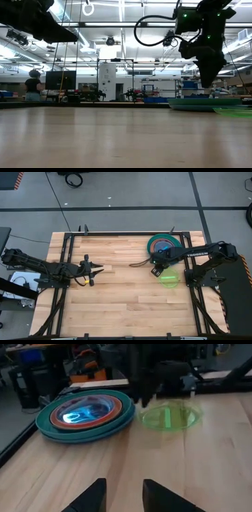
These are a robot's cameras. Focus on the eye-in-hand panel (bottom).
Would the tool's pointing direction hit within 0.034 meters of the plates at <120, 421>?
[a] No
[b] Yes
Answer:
a
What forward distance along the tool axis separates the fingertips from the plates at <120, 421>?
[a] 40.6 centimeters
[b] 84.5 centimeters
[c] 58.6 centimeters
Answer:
a
